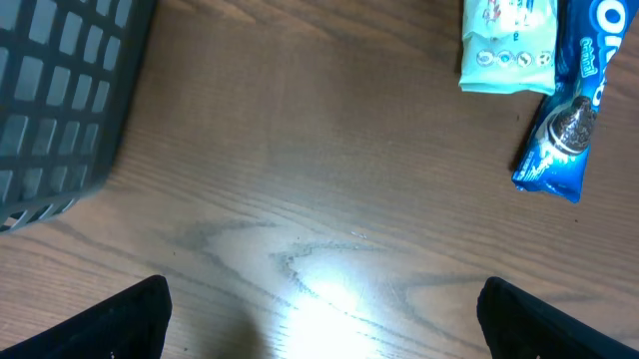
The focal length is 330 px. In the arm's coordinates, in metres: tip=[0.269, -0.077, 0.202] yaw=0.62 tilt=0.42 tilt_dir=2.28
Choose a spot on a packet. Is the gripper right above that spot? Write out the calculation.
Packet: pixel (509, 38)
Where the gripper would land: (328, 207)
Offset right in the image ≈ 0.144 m
Offset up in the image ≈ 0.144 m
Image right, in the arm's axes = (cos(yaw), sin(yaw)) = (cos(0.62), sin(0.62)) = (0.814, 0.581)
Image up, in the arm's axes = (-sin(yaw), cos(yaw)) = (-0.581, 0.814)
Move = offset right × image right + offset up × image up = 0.144 × (0.814, 0.581) + 0.144 × (-0.581, 0.814) = (0.034, 0.201) m
Target = tip + move = (0.269, -0.077) + (0.034, 0.201) = (0.303, 0.124) m
Length of the move = √(0.034² + 0.201²) = 0.204 m
Lined up (within 0.02 m)? 0.204 ≥ 0.02, so no
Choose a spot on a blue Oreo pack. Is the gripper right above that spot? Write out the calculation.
Blue Oreo pack: pixel (597, 19)
Where the gripper would land: (328, 207)
Offset right in the image ≈ 0.202 m
Offset up in the image ≈ 0.153 m
Image right, in the arm's axes = (cos(yaw), sin(yaw)) = (cos(0.62), sin(0.62)) = (0.814, 0.581)
Image up, in the arm's axes = (-sin(yaw), cos(yaw)) = (-0.581, 0.814)
Move = offset right × image right + offset up × image up = 0.202 × (0.814, 0.581) + 0.153 × (-0.581, 0.814) = (0.076, 0.242) m
Target = tip + move = (0.269, -0.077) + (0.076, 0.242) = (0.345, 0.165) m
Length of the move = √(0.076² + 0.242²) = 0.254 m
Lined up (within 0.02 m)? 0.254 ≥ 0.02, so no
